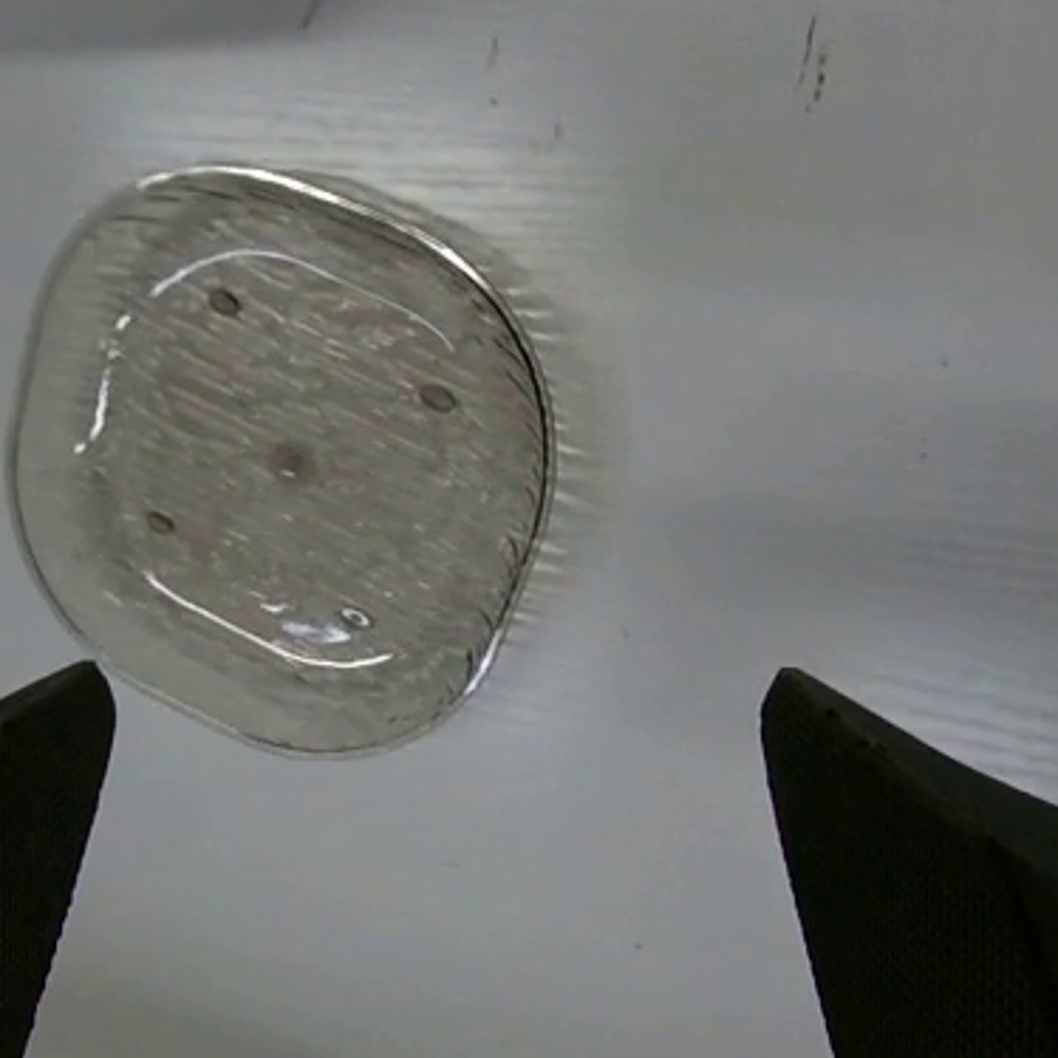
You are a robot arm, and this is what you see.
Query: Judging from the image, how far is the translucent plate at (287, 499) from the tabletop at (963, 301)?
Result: 17.2 centimetres
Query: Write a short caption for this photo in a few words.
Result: Clear dish on a pale tabletop near an open gripper
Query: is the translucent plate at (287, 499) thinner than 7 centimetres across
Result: No
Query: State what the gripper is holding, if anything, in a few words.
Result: Nothing; the jaws are open
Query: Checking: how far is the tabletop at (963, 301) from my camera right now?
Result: 24.1 centimetres
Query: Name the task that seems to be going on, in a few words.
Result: Possibly picking up or having just released a clear dish
